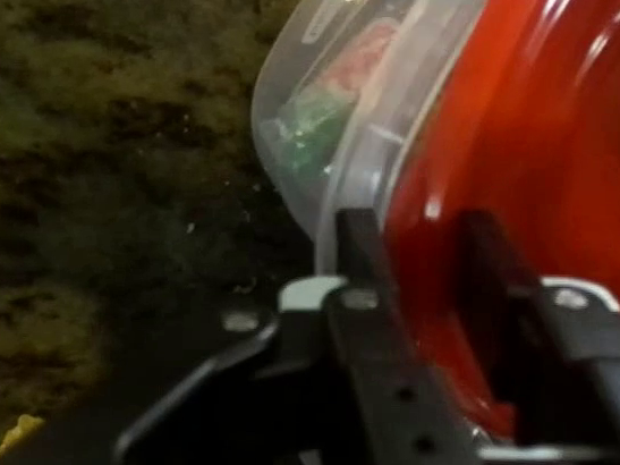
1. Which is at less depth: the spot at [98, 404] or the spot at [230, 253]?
spot at [98, 404]
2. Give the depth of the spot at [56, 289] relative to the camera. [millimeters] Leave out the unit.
294
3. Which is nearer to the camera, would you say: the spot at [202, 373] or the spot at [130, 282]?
spot at [202, 373]
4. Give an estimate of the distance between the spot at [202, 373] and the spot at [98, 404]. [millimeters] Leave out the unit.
14
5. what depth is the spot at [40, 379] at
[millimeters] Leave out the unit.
308
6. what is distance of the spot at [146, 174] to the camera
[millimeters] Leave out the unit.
288
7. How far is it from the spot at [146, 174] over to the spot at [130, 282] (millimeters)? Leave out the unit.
43
